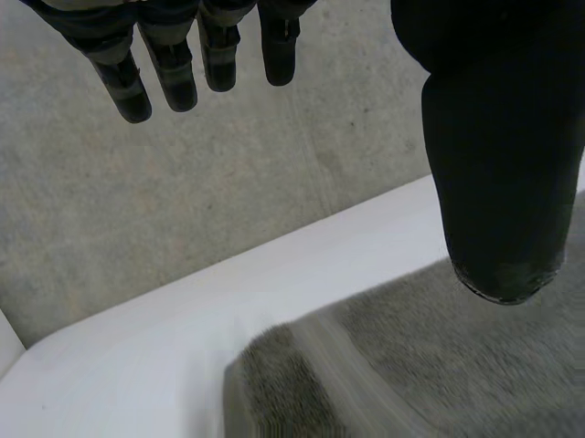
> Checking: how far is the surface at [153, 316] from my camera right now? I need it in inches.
21.0 inches
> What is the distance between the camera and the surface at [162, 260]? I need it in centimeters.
62.8 centimeters
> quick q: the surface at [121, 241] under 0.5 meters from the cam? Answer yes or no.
No
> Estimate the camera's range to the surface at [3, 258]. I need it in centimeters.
55.7 centimeters
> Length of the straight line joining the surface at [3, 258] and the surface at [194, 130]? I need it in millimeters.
361 millimeters
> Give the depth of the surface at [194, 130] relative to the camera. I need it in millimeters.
609 millimeters
